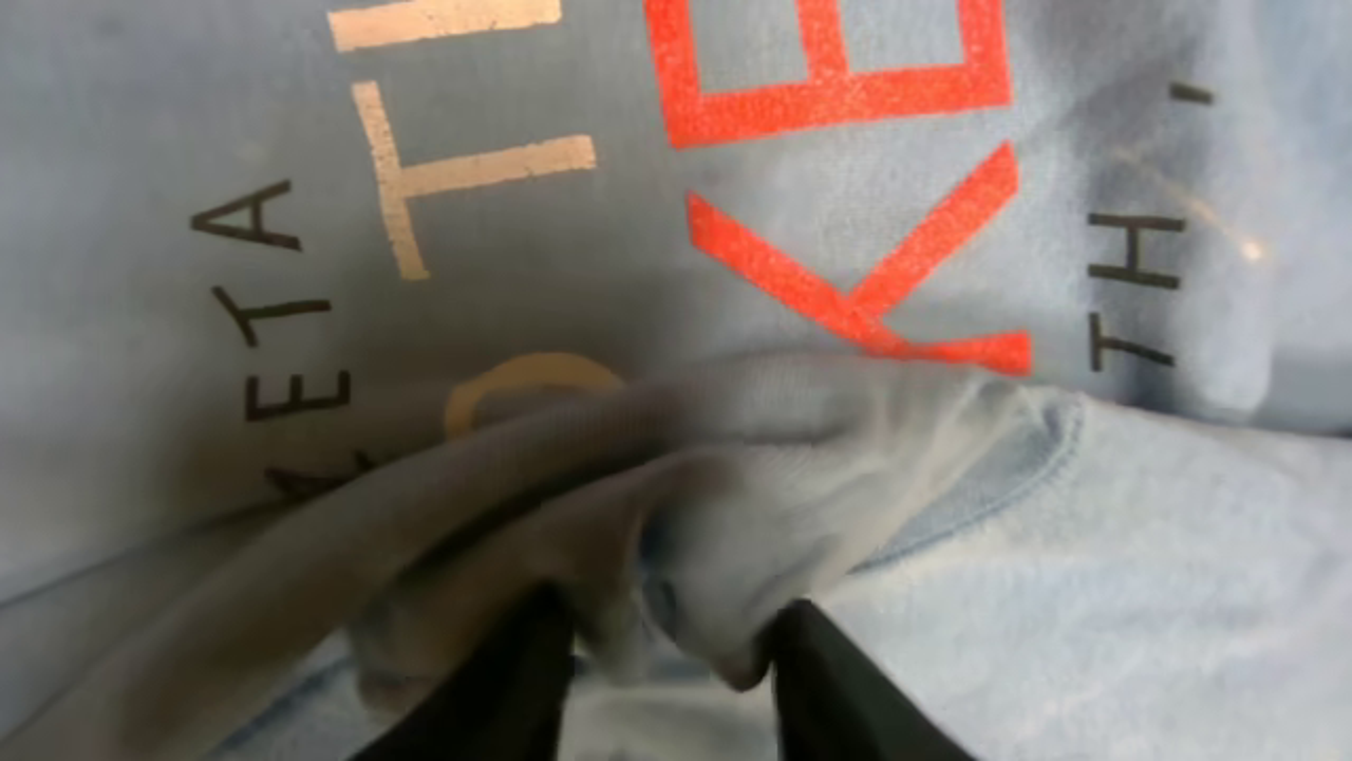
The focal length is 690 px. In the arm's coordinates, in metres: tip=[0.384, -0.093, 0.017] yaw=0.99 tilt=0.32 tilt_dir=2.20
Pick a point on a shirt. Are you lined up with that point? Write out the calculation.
Shirt: pixel (848, 212)
Where the gripper would land: (666, 600)
Error right in the picture ≈ 0.031 m
Error up in the picture ≈ 0.059 m
Picture right, in the arm's axes = (cos(yaw), sin(yaw)) = (cos(0.99), sin(0.99)) = (0.549, 0.836)
Picture up, in the arm's axes = (-sin(yaw), cos(yaw)) = (-0.836, 0.549)
Move = error right × picture right + error up × picture up = 0.031 × (0.549, 0.836) + 0.059 × (-0.836, 0.549) = (-0.032, 0.058) m
Target = tip + move = (0.384, -0.093) + (-0.032, 0.058) = (0.352, -0.035) m
Length of the move = √((-0.032)² + 0.058²) = 0.066 m
Lined up (within 0.02 m)? 0.066 ≥ 0.02, so no
